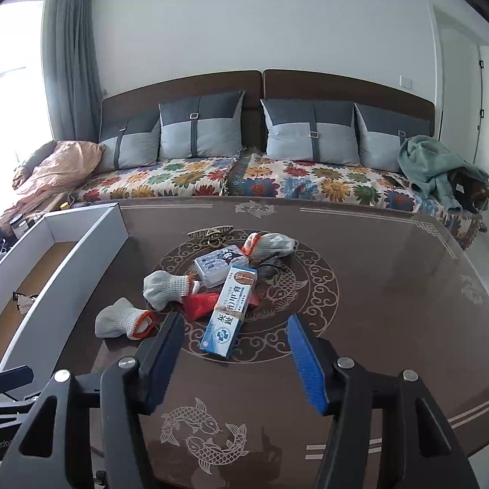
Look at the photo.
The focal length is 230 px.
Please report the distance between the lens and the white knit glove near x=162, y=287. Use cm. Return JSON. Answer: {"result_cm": 37.6}
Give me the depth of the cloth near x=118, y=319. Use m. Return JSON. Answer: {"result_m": 0.329}
